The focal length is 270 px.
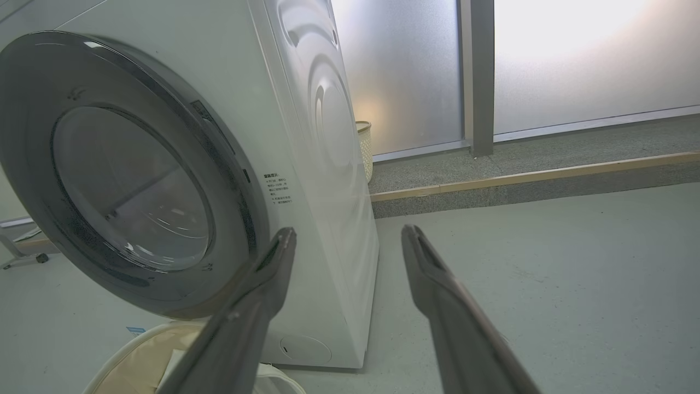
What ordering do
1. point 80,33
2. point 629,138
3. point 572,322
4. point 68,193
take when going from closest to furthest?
point 80,33 < point 68,193 < point 572,322 < point 629,138

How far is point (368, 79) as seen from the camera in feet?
4.12

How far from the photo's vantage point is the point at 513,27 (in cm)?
107.7

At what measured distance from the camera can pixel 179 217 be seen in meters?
0.50

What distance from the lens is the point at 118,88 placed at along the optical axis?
34.2 cm

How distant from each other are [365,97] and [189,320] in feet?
3.70

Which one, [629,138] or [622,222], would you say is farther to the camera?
[629,138]

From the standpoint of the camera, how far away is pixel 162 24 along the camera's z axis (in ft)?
1.05

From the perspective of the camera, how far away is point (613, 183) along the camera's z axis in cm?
96.9

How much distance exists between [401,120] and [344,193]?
873mm

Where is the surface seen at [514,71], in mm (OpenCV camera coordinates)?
(731, -546, 1158)

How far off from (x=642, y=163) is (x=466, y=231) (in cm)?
68.6

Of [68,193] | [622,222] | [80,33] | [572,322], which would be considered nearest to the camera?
[80,33]

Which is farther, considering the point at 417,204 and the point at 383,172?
the point at 383,172

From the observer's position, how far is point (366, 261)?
0.73 metres

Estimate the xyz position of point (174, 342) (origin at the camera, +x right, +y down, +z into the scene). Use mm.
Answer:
(-380, 323, 580)

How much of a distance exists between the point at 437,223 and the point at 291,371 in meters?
0.72

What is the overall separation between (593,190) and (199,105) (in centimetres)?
130.3

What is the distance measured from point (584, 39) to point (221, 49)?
142.5cm

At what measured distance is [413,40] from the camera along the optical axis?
3.775 feet

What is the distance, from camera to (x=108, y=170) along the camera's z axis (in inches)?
18.88

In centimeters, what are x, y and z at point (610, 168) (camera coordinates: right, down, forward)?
(96.4, -10.1, 94.9)

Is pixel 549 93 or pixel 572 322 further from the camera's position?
pixel 549 93
